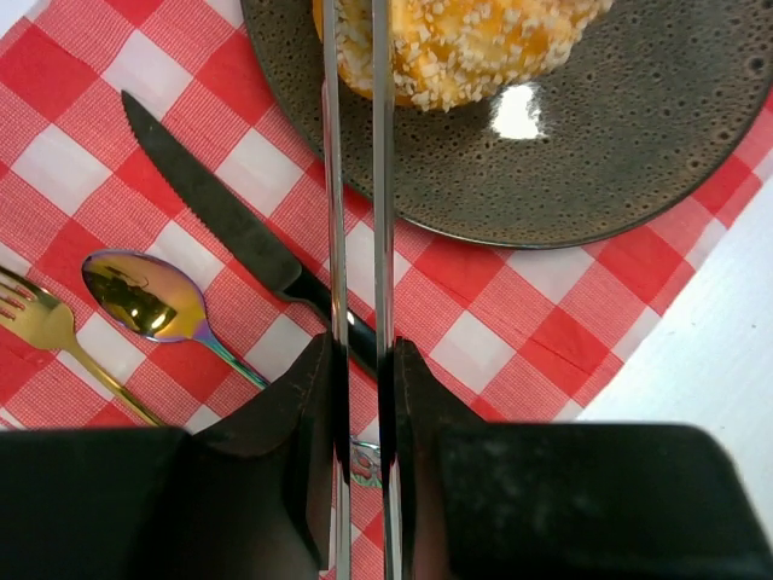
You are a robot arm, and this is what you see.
**What should the robot do to move the gold fork @ (36, 313) to where the iridescent spoon @ (132, 296) is? Give the distances along the camera's left/right, up/down and forward/back.**
4.9 cm to the right, 0.8 cm up, 1.1 cm back

**Would the gripper fingertips be able to reach the black knife @ (204, 204) by moving at most 5.6 cm in a straight line?**
no

